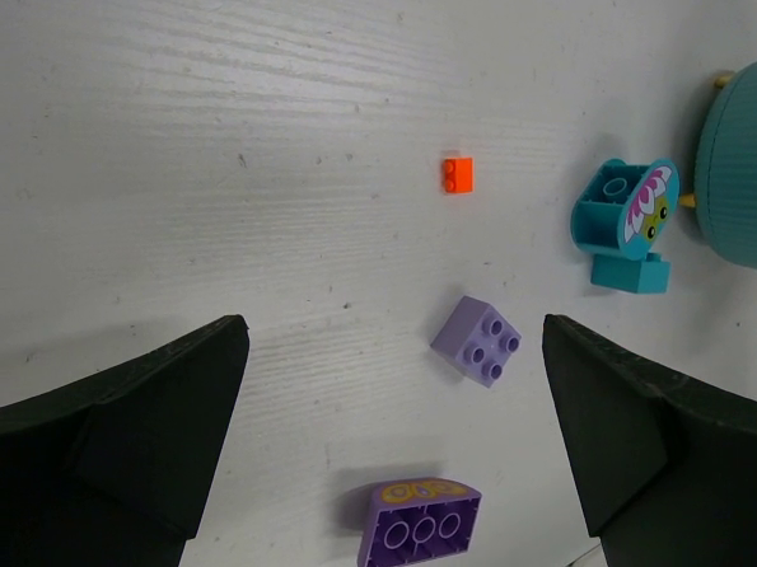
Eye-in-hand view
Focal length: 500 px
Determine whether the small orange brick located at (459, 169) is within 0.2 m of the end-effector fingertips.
Yes.
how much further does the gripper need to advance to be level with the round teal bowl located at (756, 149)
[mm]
157
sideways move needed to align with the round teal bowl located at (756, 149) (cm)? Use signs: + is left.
-21.1
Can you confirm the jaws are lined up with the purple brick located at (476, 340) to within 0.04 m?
No.
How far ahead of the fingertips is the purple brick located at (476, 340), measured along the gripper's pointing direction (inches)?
1.6
